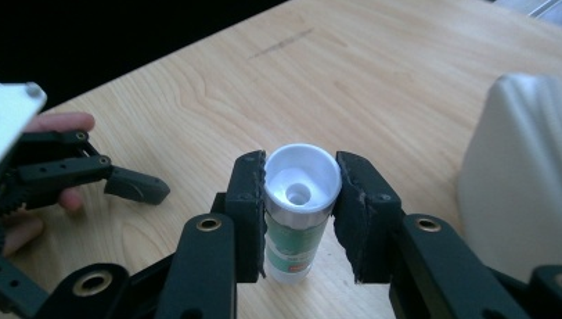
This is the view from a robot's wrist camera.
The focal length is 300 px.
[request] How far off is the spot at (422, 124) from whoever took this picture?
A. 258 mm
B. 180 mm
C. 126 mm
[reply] A. 258 mm
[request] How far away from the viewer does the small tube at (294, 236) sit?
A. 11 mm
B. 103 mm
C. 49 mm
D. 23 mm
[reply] B. 103 mm
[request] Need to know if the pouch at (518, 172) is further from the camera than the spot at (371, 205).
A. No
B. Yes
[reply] B. Yes
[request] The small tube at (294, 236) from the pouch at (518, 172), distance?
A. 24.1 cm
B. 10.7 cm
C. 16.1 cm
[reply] B. 10.7 cm
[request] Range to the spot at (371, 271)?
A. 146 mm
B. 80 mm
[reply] B. 80 mm
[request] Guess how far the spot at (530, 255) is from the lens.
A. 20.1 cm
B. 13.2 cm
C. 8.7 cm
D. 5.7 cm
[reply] B. 13.2 cm
